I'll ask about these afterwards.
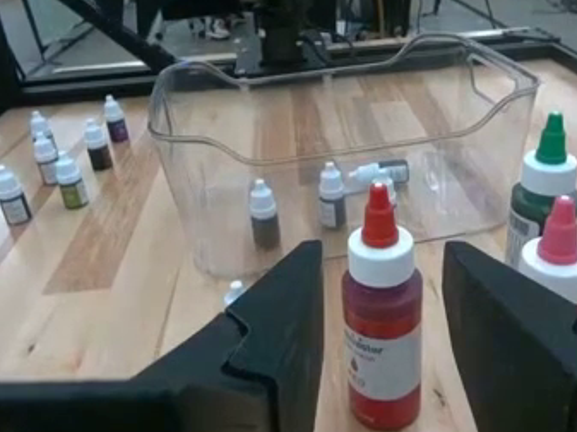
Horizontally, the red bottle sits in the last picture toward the right.
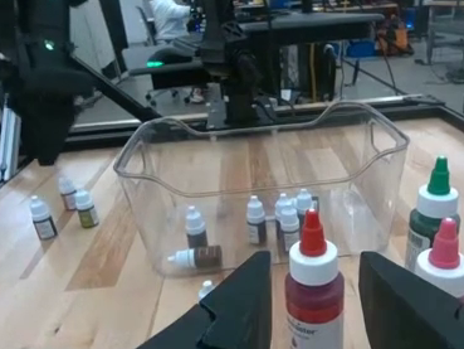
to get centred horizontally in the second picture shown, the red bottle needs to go left.
